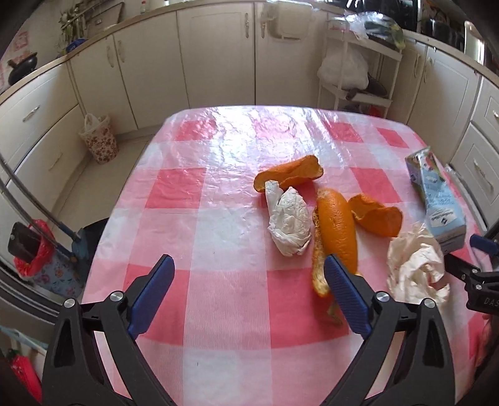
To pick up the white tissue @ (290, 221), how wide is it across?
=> Close to 2.9 cm.
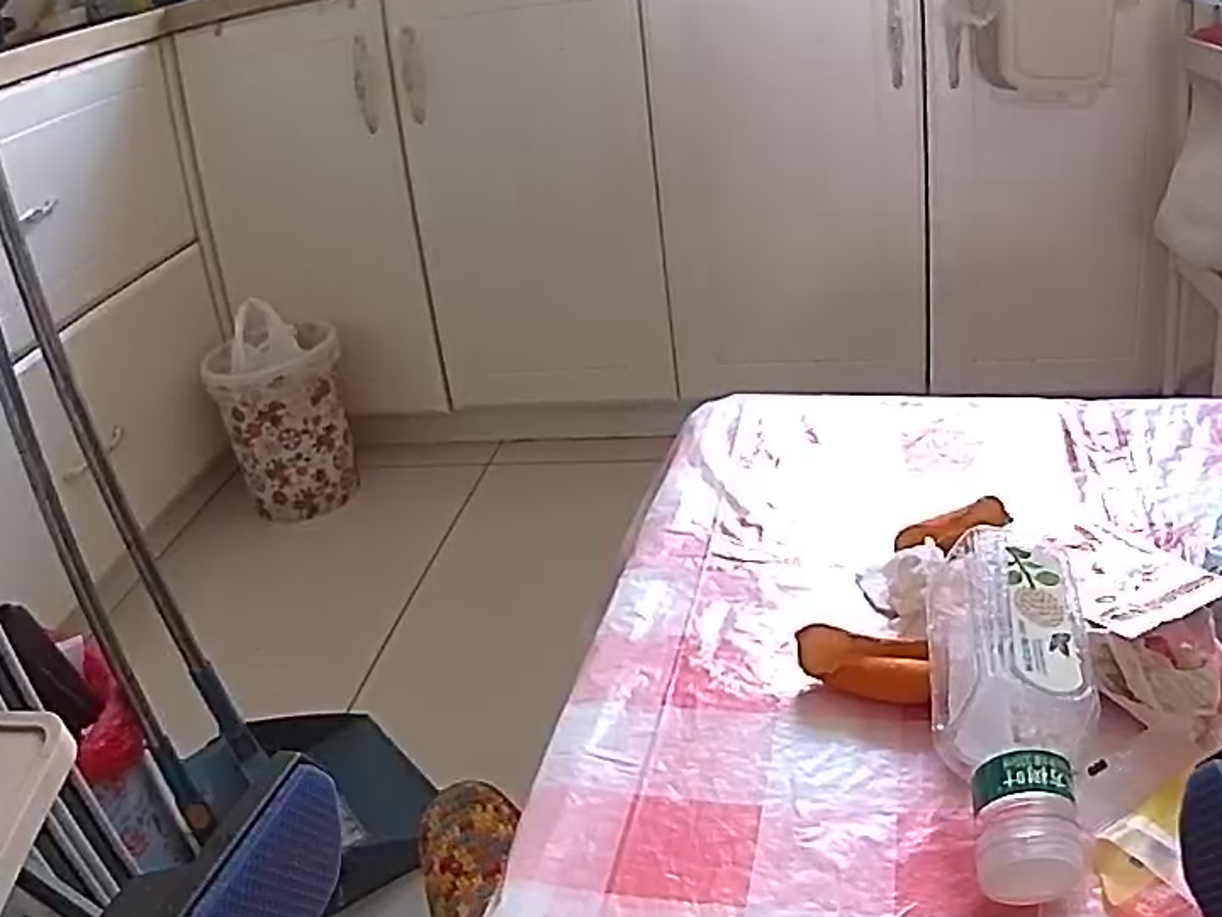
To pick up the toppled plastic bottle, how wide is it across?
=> Close to 6.5 cm.
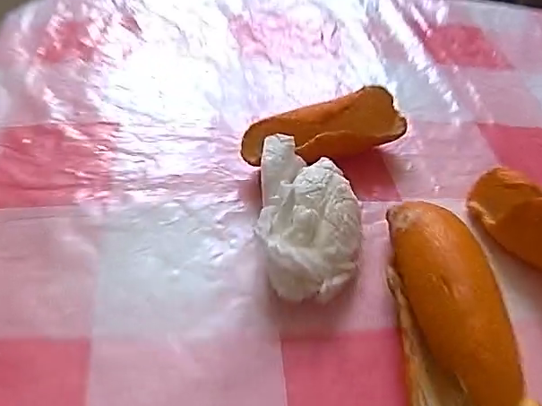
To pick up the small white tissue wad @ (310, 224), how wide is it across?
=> Close to 3.3 cm.
